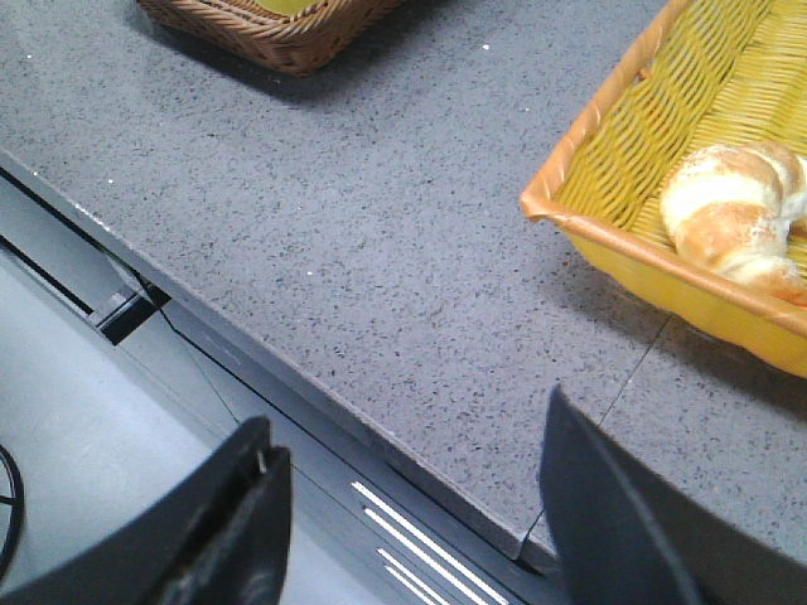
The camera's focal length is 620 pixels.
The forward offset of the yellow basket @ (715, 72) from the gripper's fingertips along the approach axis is 34 cm.
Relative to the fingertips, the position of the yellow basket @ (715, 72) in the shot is higher.
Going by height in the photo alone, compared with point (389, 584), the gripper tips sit higher.
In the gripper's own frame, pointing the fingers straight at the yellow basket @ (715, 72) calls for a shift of 20 cm right and 6 cm up.
